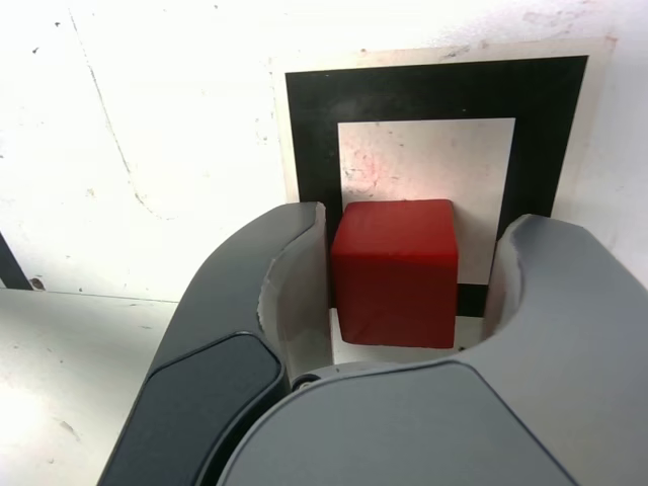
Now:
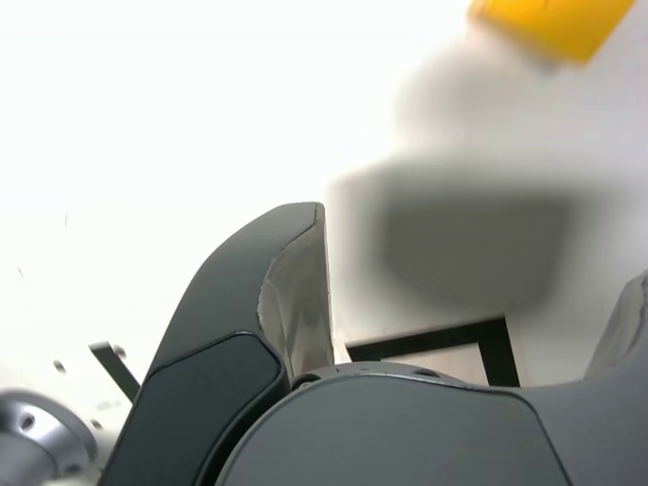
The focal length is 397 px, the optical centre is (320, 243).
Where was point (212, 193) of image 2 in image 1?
out of view
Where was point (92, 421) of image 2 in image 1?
out of view
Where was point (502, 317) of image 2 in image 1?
[583, 60]
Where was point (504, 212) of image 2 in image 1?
out of view
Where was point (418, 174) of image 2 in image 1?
out of view
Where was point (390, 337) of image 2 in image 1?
[369, 69]
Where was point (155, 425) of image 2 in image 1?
on the gripper
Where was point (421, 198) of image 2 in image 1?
out of view
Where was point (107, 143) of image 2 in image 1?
out of view
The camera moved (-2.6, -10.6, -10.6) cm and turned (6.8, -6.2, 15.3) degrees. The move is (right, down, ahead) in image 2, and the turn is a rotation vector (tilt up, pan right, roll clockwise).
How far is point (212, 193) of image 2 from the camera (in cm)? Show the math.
Same point in image 1: out of view, so can't triangulate
Depth: about 22.0 cm
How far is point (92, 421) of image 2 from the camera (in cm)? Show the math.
Same point in image 1: out of view, so can't triangulate
Depth: about 33.9 cm
